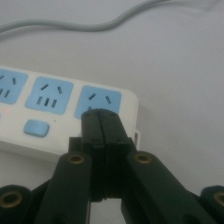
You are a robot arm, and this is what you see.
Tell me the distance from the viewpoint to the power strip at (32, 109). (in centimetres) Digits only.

15.6

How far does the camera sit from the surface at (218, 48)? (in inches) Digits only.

10.5

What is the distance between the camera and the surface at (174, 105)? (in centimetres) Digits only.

21.5

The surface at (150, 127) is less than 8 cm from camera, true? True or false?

false

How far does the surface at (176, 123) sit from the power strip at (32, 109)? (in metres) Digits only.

0.135

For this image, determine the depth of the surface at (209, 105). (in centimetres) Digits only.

22.1

